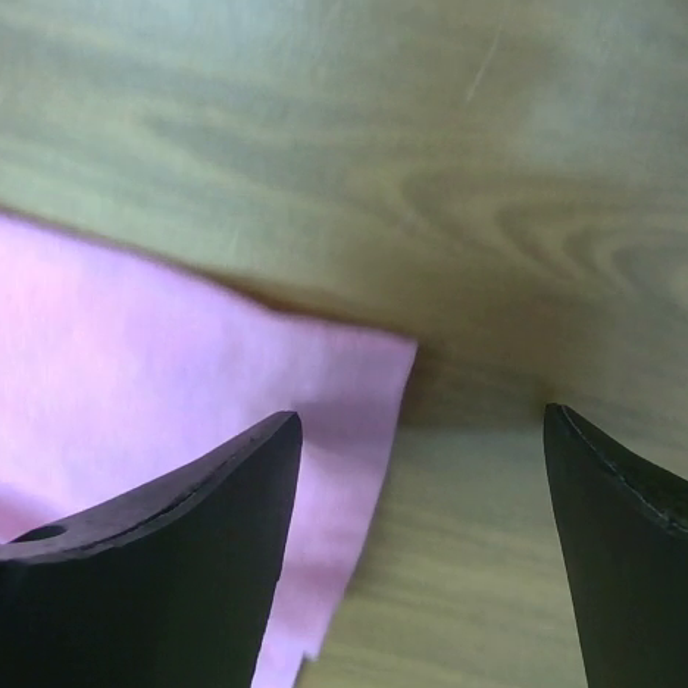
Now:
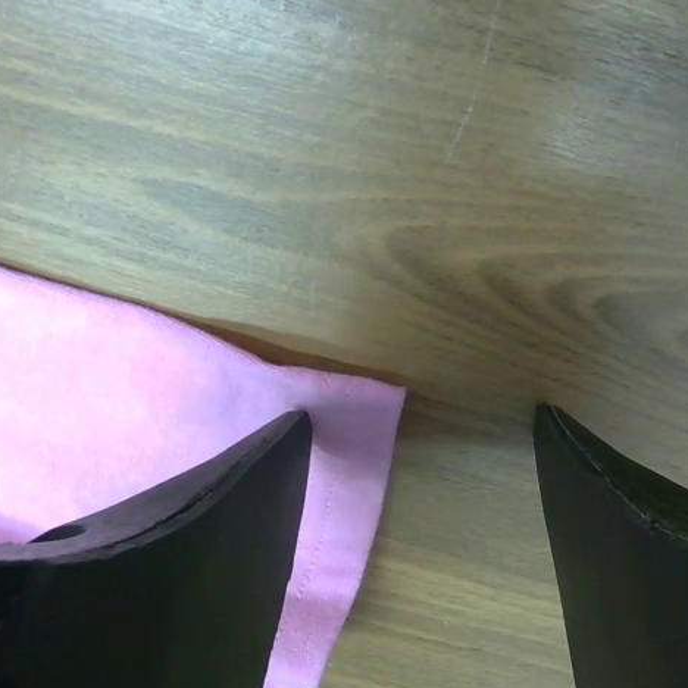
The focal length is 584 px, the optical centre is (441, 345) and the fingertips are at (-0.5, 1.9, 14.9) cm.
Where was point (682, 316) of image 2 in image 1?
out of view
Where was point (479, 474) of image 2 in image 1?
[488, 433]
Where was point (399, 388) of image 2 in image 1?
[409, 346]
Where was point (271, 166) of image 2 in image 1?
[282, 104]
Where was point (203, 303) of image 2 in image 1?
[206, 248]
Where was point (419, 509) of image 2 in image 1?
[425, 468]
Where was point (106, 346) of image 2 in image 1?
[101, 296]
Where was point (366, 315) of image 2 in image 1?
[377, 264]
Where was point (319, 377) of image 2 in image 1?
[326, 330]
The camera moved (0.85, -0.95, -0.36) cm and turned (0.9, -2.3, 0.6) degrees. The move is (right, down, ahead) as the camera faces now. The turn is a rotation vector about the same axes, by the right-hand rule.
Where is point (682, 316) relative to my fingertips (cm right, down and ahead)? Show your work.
Same point in image 1: out of view, so can't triangulate
Estimated depth ≈ 13.7 cm
Right of the camera = (x − centre x) × depth ÷ focal length = (682 − 441) × 13.7 ÷ 584 = 5.7 cm
Down from the camera = (y − centre y) × depth ÷ focal length = (316 − 345) × 13.7 ÷ 584 = -0.7 cm
Offset = (right, down, depth) − fingertips = (5.7, -0.7, 13.7) − (-0.5, 1.9, 14.9) = (6.2, -2.6, -1.2) cm
Between the fingers? no
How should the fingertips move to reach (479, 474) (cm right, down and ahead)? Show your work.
Same point in image 1: (488, 433)
Lens distortion: small
Corrected for the turn = (488, 433) rotated by (-0.9, 2.3, -0.6) degrees = (513, 442)
Disparity in x = 513 − 479 = 34 px
Pixels from centre = 513 − 441 = 72 px
Depth = (focal length × move right − pixels from centre × move ahead) ÷ disparity = (584 × 0.85 − 72 × (-0.36)) ÷ 34 = (496.4 − (-25.92)) ÷ 34 = 522.32 ÷ 34 = 15.4 cm
Right of the camera = (x − centre x) × depth ÷ focal length = (479 − 441) × 15.4 ÷ 584 = 1.0 cm
Down from the camera = (y − centre y) × depth ÷ focal length = (474 − 345) × 15.4 ÷ 584 = 3.4 cm
Offset = (right, down, depth) − fingertips = (1.0, 3.4, 15.4) − (-0.5, 1.9, 14.9) = (1.5, 1.5, 0.5) cm
Between the fingers? maybe
